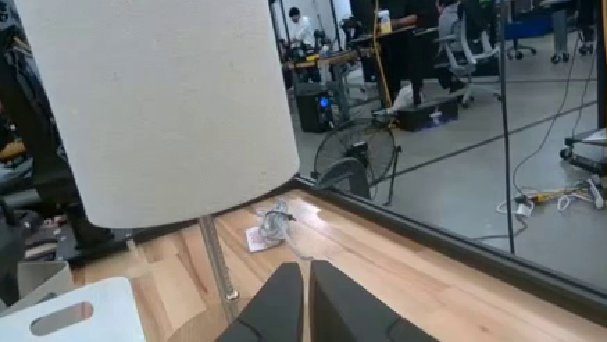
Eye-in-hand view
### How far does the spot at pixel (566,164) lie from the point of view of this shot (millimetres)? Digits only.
3139

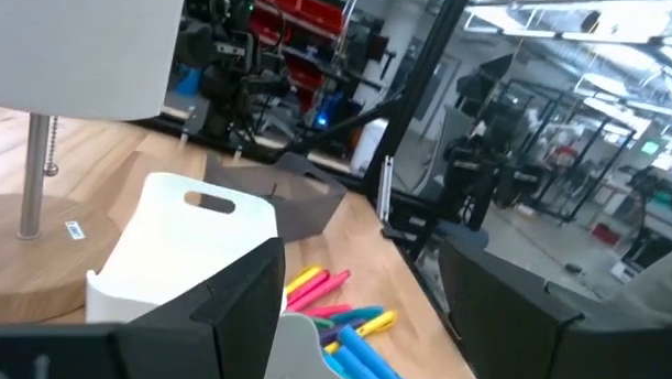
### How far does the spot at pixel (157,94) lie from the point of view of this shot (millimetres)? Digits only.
258

